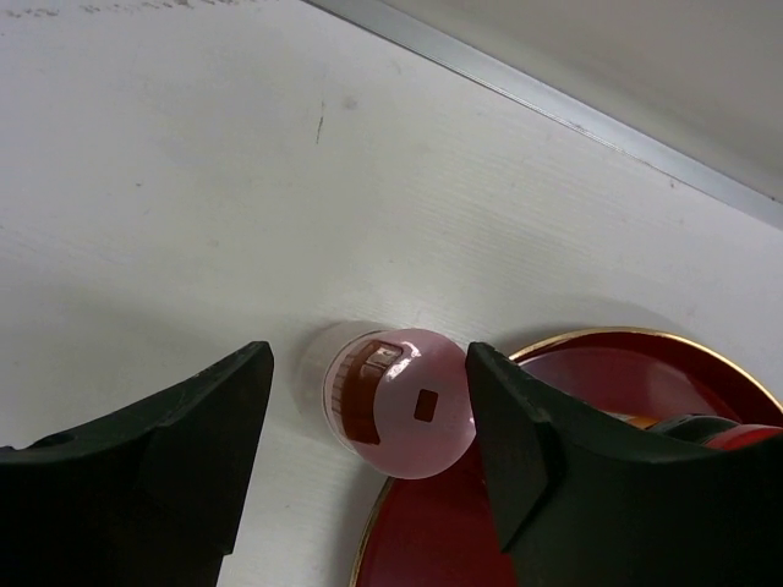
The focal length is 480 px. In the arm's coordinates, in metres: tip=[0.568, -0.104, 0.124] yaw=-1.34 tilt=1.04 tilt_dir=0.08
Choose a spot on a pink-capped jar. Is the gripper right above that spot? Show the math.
Pink-capped jar: at (393, 385)
Where the gripper would land: (367, 353)
Offset right in the image ≈ 0.006 m
Offset up in the image ≈ -0.011 m
Image right, in the arm's axes = (cos(yaw), sin(yaw)) = (cos(-1.34), sin(-1.34)) = (0.229, -0.973)
Image up, in the arm's axes = (-sin(yaw), cos(yaw)) = (0.973, 0.229)
Move = offset right · image right + offset up · image up = 0.006 · (0.229, -0.973) + (-0.011) · (0.973, 0.229) = (-0.009, -0.008) m
New position = tip + move = (0.568, -0.104) + (-0.009, -0.008) = (0.559, -0.112) m
Distance to move = √((-0.009)² + (-0.008)²) = 0.012 m
Lined up (within 0.02 m)? 0.012 < 0.02, so yes
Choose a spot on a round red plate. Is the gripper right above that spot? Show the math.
Round red plate: at (431, 537)
Where the gripper would land: (367, 353)
Offset right in the image ≈ 0.057 m
Offset up in the image ≈ -0.093 m
Image right, in the arm's axes = (cos(yaw), sin(yaw)) = (cos(-1.34), sin(-1.34)) = (0.229, -0.973)
Image up, in the arm's axes = (-sin(yaw), cos(yaw)) = (0.973, 0.229)
Move = offset right · image right + offset up · image up = 0.057 · (0.229, -0.973) + (-0.093) · (0.973, 0.229) = (-0.077, -0.077) m
New position = tip + move = (0.568, -0.104) + (-0.077, -0.077) = (0.491, -0.181) m
Distance to move = √((-0.077)² + (-0.077)²) = 0.109 m
Lined up (within 0.02 m)? 0.109 ≥ 0.02, so no
